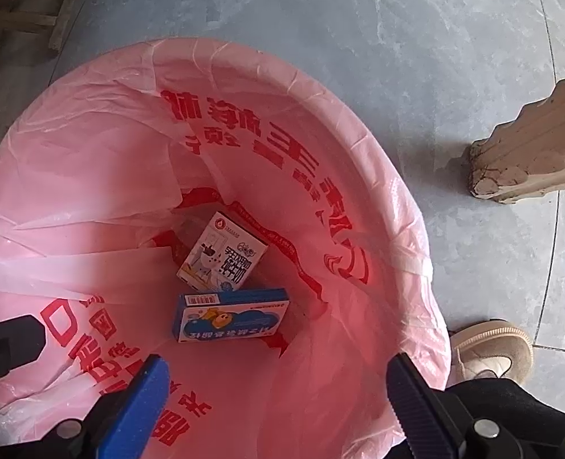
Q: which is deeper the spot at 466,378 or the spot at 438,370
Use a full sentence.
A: From the camera's viewpoint, the farther of the spot at 466,378 and the spot at 438,370 is the spot at 466,378.
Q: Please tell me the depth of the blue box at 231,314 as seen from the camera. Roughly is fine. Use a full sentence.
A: The camera's distance to the blue box at 231,314 comes out to 33 cm.
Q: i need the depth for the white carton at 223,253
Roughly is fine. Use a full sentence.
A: Seen from the camera, the white carton at 223,253 lies at a depth of 35 cm.
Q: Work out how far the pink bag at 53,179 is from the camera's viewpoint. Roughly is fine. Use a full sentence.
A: Seen from the camera, the pink bag at 53,179 lies at a depth of 19 cm.
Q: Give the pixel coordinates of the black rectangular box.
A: I'd need a view that shows the black rectangular box, and this one doesn't.
